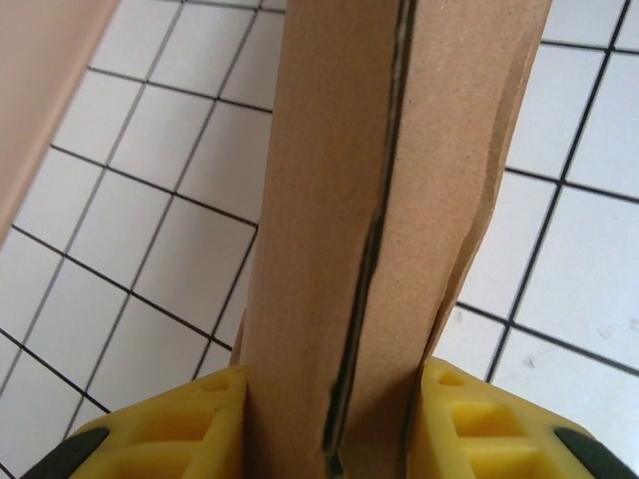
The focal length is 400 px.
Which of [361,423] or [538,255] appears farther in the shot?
[538,255]

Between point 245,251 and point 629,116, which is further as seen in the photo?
point 245,251

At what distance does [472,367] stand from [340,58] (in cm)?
24.0

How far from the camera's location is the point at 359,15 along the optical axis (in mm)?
62

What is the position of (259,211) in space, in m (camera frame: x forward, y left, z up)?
(0.335, 0.049, 0.026)

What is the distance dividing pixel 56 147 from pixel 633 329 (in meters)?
0.552

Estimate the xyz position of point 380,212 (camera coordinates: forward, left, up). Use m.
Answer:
(0.066, -0.011, 0.005)

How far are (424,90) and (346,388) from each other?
5.3 centimetres

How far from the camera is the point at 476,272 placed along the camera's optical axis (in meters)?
0.265

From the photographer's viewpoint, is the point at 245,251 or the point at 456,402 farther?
the point at 245,251

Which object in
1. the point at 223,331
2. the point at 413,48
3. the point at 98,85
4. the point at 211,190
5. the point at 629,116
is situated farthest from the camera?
the point at 98,85

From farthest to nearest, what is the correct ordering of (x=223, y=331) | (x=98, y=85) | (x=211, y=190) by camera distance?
1. (x=98, y=85)
2. (x=211, y=190)
3. (x=223, y=331)

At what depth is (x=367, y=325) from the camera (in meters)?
0.071

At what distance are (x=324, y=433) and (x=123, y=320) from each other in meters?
0.339

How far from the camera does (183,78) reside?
0.399 metres

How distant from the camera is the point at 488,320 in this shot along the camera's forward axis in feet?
0.841

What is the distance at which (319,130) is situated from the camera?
0.218ft

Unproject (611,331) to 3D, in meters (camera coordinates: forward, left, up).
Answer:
(0.233, -0.175, -0.054)

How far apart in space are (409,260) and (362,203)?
0.015 m

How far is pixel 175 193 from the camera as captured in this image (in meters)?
0.371

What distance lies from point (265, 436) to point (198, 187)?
317 millimetres

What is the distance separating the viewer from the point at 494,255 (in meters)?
0.264

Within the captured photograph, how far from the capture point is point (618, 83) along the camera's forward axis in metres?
0.261
